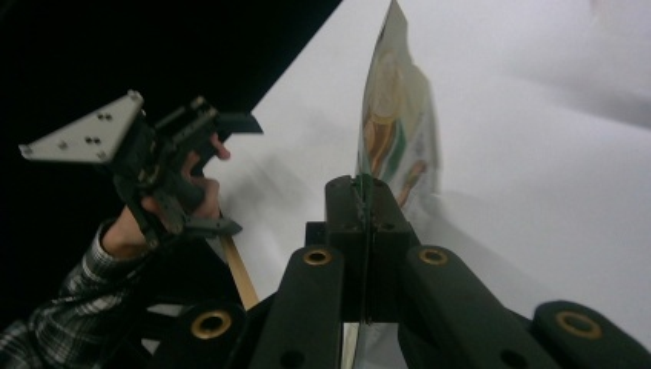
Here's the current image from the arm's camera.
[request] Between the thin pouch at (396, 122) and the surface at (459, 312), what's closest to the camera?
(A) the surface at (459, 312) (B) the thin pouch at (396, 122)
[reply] (A) the surface at (459, 312)
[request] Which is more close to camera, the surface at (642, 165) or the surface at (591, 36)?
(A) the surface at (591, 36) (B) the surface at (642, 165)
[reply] (B) the surface at (642, 165)
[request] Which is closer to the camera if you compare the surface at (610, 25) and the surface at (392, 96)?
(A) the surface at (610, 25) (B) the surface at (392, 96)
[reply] (B) the surface at (392, 96)
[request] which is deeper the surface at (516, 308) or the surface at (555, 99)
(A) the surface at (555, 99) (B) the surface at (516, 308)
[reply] (A) the surface at (555, 99)
